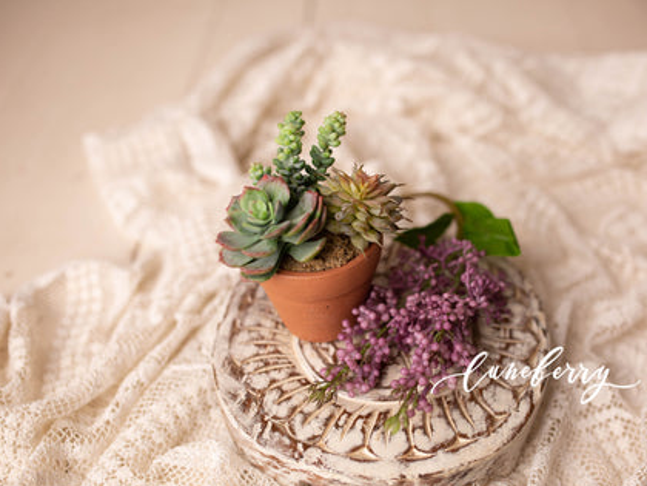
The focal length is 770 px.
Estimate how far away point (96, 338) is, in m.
0.633
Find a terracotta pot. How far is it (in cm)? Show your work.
Position in the image: (322, 297)
Edge pixels: (279, 315), (379, 258)
Apparent size = √((379 − 279)² + (315 − 258)²) = 115 px
Actual size ≈ 7.5 cm
Distance = focal length × actual size / apparent size = 770 × 7.5 / 115 = 50.2 cm
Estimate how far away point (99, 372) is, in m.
0.580
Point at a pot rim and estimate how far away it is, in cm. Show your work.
Position in the image: (328, 270)
Edge pixels: (267, 281), (379, 249)
Apparent size = √((379 − 267)² + (281 − 249)²) = 116 px
Actual size ≈ 7.4 cm
Distance = focal length × actual size / apparent size = 770 × 7.4 / 116 = 49.1 cm
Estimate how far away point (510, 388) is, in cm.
51.7
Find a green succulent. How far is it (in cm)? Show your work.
Position in the image: (271, 227)
Edge pixels: (221, 258), (322, 198)
Apparent size = √((322 − 221)² + (258 − 198)²) = 117 px
Actual size ≈ 7.0 cm
Distance = focal length × actual size / apparent size = 770 × 7.0 / 117 = 46.1 cm
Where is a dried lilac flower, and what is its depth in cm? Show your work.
Position in the image: (418, 326)
Edge pixels: (324, 398), (482, 253)
Apparent size = √((482 − 324)² + (398 − 253)²) = 214 px
Actual size ≈ 14.2 cm
Distance = focal length × actual size / apparent size = 770 × 14.2 / 214 = 51.1 cm
